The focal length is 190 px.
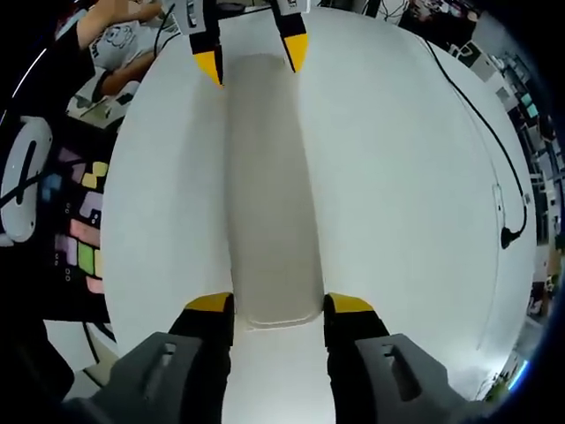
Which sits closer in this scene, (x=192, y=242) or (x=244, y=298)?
(x=244, y=298)

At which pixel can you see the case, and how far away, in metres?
(269, 176), 0.107 metres

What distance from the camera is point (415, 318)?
125mm

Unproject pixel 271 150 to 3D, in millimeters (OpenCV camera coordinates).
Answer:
(-5, -38, 110)

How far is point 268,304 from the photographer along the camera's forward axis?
0.308 feet

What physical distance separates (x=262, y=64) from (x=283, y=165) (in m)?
0.120

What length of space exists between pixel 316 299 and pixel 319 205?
7.5 cm

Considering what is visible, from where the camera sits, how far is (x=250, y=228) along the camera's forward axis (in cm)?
10.2

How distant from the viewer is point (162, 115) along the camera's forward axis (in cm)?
16.7

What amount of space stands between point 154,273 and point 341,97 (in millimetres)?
258

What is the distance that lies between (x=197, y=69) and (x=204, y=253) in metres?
0.237

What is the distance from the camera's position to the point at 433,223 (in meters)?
0.140

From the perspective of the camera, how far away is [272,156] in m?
0.109

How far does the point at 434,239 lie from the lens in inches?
5.40

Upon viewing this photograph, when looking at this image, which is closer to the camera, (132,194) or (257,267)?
(257,267)

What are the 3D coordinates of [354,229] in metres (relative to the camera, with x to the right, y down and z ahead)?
(0.060, 0.014, 0.142)

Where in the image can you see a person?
(115, 35)

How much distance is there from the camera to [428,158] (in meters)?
0.151

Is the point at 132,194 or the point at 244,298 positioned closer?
the point at 244,298
